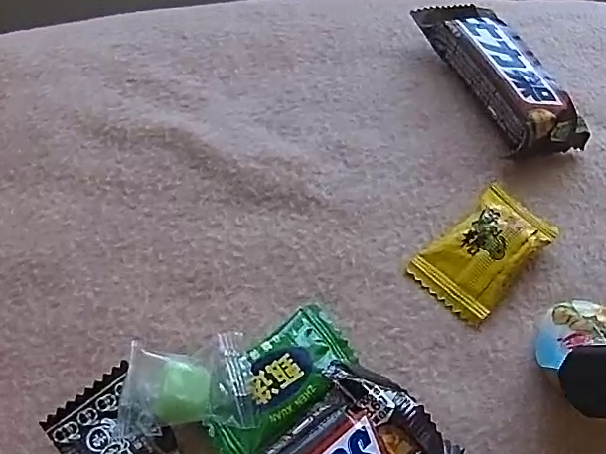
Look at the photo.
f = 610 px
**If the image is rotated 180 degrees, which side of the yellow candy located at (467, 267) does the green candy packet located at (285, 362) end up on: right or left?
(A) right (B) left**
(A)

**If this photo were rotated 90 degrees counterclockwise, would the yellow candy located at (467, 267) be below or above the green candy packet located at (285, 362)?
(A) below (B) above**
(B)

